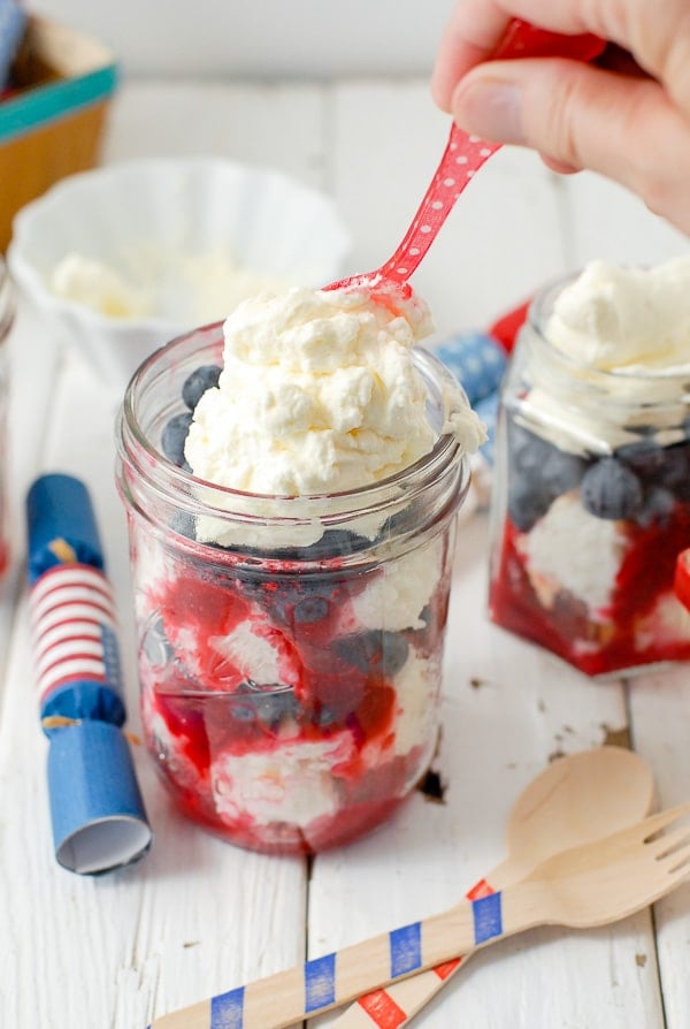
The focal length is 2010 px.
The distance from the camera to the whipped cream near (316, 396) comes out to four hundred three millimetres.
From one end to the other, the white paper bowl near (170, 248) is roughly one hundred eight millimetres.
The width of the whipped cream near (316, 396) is fifty-five millimetres.
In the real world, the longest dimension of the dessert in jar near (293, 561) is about one hundred seventeen millimetres.
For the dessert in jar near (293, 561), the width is sixty-six millimetres.
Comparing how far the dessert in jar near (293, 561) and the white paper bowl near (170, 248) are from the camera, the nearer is the dessert in jar.
